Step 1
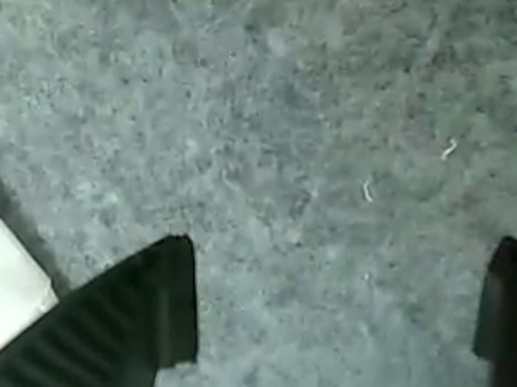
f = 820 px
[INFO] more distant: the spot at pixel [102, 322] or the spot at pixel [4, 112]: the spot at pixel [4, 112]
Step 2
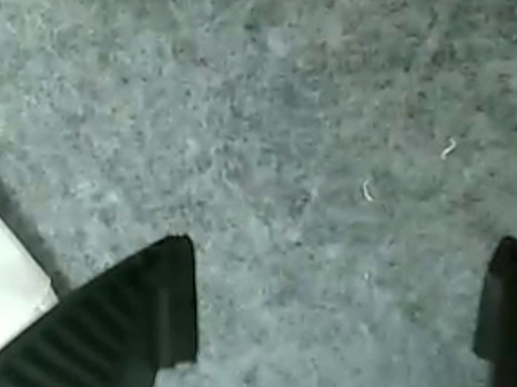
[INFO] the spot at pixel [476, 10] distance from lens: 0.161 m
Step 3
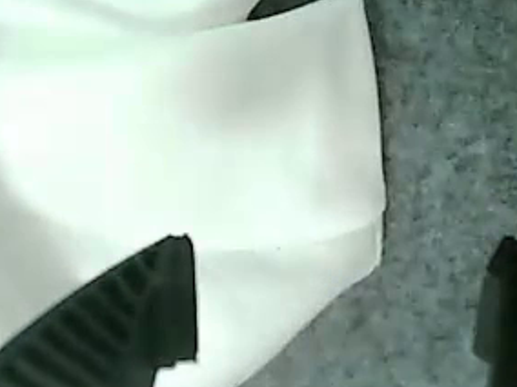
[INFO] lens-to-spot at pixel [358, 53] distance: 0.156 m
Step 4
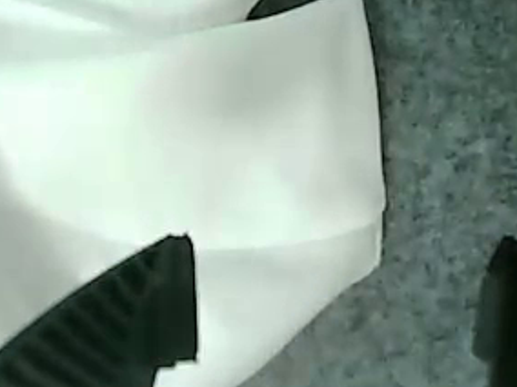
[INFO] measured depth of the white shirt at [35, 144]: 0.138 m
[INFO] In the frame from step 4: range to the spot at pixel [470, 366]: 0.193 m
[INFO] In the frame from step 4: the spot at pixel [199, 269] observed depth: 0.157 m
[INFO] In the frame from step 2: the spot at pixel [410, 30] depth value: 0.162 m
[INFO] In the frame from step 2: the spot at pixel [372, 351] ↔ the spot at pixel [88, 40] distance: 0.094 m
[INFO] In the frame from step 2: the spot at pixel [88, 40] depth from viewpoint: 0.162 m
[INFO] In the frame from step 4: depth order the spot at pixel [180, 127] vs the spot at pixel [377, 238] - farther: the spot at pixel [377, 238]
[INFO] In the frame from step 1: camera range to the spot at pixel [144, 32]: 0.162 m
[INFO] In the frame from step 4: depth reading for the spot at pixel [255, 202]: 0.156 m
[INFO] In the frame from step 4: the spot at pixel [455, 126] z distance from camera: 0.173 m
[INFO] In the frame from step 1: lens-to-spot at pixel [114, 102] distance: 0.168 m
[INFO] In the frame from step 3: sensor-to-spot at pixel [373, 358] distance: 0.193 m
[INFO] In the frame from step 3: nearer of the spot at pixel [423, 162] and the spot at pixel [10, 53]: the spot at pixel [10, 53]
